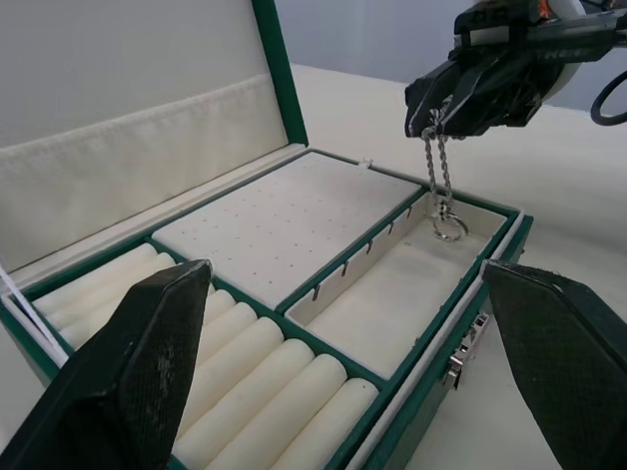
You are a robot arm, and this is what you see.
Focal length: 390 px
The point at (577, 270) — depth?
26.5 centimetres
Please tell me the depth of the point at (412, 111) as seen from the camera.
17.8 centimetres
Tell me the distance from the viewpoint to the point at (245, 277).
19.1 centimetres
